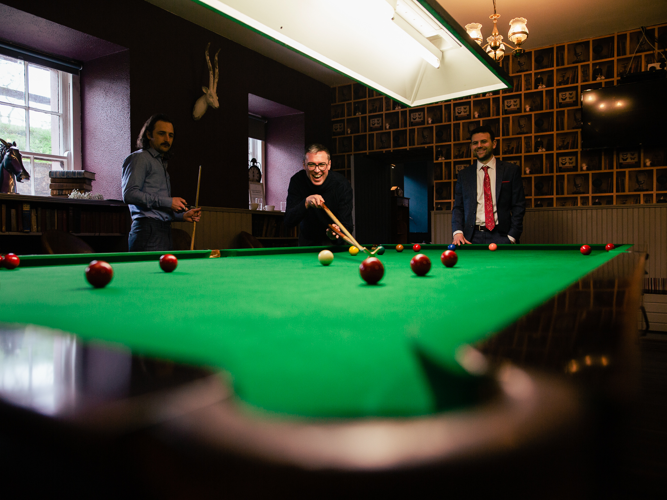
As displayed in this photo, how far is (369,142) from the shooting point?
26.2ft

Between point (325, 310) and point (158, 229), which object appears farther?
point (158, 229)

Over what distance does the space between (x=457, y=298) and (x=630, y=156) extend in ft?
21.4

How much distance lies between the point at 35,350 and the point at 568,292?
2.93 feet

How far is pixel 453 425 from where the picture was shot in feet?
0.87

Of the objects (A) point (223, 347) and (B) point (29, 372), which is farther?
(A) point (223, 347)

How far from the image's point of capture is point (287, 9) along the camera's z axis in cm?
229

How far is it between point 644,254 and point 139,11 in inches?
213

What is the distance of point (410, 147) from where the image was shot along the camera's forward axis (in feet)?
24.9

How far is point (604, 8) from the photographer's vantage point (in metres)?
5.31

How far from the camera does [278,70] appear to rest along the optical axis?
7.09 m

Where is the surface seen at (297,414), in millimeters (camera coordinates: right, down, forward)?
(-23, 104, 283)

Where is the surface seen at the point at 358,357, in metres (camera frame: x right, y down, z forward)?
(0.02, 0.10, 0.44)

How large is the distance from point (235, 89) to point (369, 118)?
8.57 feet

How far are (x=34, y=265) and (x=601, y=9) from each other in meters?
6.32

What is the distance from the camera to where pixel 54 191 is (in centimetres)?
450

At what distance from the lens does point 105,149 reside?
16.5ft

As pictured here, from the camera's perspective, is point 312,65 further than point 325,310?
Yes

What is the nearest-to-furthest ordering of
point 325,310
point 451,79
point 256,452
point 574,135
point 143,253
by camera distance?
point 256,452 < point 325,310 < point 143,253 < point 451,79 < point 574,135

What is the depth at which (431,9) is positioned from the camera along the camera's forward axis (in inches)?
94.6

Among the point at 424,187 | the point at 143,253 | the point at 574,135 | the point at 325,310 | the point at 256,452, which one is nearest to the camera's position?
the point at 256,452

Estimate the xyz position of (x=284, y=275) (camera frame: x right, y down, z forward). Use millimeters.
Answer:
(-155, 82, 1423)

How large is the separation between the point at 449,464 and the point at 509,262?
1.84 metres
